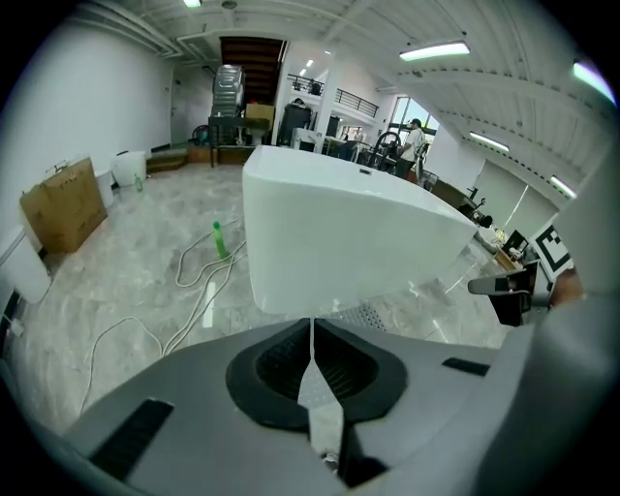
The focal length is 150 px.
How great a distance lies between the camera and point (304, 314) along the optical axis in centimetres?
64.2

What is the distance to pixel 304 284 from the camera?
20.34 inches

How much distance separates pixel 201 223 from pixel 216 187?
81.3cm

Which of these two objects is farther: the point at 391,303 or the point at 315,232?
the point at 391,303

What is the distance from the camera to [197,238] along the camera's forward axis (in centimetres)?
83.6

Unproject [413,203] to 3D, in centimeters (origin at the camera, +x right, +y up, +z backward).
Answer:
(31.0, 13.3, -38.5)

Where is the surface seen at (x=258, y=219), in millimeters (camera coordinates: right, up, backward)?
(-119, 62, -310)

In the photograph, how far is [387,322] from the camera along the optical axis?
68.8 centimetres

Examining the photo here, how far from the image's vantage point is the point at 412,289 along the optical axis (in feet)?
3.003

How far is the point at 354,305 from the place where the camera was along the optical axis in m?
0.733

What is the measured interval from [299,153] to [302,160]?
52 millimetres

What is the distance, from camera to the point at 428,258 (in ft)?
2.220

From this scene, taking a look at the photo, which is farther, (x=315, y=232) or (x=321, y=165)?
(x=321, y=165)

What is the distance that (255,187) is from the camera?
262 millimetres

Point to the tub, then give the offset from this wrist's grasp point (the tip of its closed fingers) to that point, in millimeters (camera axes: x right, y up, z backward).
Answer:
(340, 227), offset (65, 104, -252)

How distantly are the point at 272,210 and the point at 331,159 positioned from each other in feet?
2.566

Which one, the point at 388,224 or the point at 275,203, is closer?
the point at 275,203

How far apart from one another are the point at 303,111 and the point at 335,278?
3.535m
